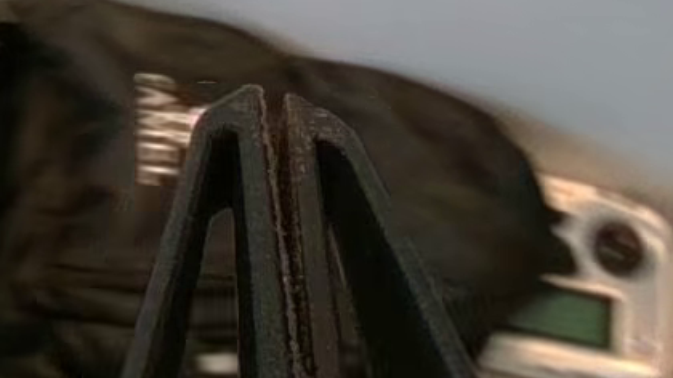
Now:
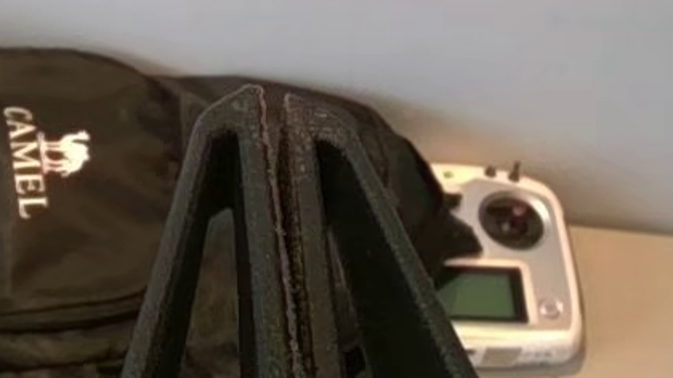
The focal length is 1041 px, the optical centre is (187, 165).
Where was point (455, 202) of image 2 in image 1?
[560, 220]
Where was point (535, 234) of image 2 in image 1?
[641, 264]
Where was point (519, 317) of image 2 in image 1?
[608, 345]
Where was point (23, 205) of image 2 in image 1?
[146, 172]
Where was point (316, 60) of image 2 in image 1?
[449, 63]
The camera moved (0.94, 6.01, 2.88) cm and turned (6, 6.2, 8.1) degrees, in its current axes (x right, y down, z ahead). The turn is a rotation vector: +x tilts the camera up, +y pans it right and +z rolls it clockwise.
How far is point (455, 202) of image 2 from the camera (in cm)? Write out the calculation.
Match in image 1: (560, 220)
Lens distortion: small
Without the rotation = (560, 220) rotated by (-6, -6.2, -8.1) degrees = (451, 282)
Parallax in y = 282 - 202 = 80 px
Pixels from centre = 282 - 165 = 117 px
Depth = (focal length * move down - pixels from centre * move ahead) / parallax = (1041 * 6.01 - 117 * 2.88) / 80 = (6256.41 - 336.96) / 80 = 5919.45 / 80 = 74.0 cm
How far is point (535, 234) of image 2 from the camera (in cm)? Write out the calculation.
Match in image 1: (641, 264)
Lens distortion: small
Without the rotation = (641, 264) rotated by (-6, -6.2, -8.1) degrees = (534, 313)
Parallax in y = 313 - 234 = 79 px
Pixels from centre = 313 - 165 = 148 px
Depth = (focal length * move down - pixels from centre * move ahead) / parallax = (1041 * 6.01 - 148 * 2.88) / 79 = (6256.41 - 426.24) / 79 = 5830.17 / 79 = 73.8 cm
